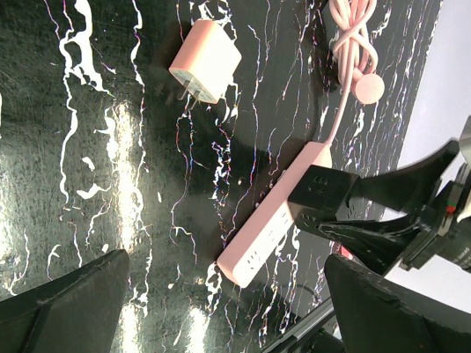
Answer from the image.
To get to the plug in this view, which way must the cube at (326, 188) slide, left or right?
Answer:
left
Would a finger opening of 2.3 cm be wide enough for the plug? True or false?
Answer:
false
To drag the cube at (326, 188) across to the plug, does it go up or down in the image?
Answer:
up
